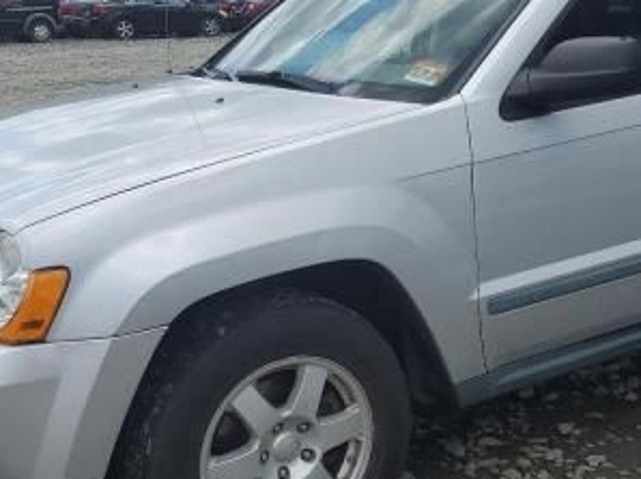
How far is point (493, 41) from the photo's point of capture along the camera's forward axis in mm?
3476

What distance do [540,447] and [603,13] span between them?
58.4 inches

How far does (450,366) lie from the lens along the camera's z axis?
3.35m

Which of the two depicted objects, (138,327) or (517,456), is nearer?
(138,327)

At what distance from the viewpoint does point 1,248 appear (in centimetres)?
285

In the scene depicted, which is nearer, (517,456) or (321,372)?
(321,372)

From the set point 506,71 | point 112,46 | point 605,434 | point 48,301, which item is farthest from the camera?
point 112,46

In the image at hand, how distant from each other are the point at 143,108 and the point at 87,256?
112cm

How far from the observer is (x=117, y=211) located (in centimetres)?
286

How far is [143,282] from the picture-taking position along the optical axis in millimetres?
2801

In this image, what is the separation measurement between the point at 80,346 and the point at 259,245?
0.50 meters

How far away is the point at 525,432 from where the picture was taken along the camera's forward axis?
408cm

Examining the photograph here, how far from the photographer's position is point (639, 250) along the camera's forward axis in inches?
145

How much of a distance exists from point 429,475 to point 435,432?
0.35 m

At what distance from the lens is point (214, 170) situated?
2.99 metres

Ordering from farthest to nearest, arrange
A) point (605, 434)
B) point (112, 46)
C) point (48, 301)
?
point (112, 46), point (605, 434), point (48, 301)

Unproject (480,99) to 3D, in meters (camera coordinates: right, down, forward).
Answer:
(0.47, -0.41, 3.35)

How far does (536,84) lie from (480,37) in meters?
0.27

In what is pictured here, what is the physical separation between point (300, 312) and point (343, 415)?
339 millimetres

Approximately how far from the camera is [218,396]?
2.93 metres

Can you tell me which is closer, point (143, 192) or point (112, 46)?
point (143, 192)

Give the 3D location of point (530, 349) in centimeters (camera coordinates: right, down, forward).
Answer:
(65, 34, 355)

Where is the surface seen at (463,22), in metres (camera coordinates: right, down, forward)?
(0.45, -0.68, 3.62)
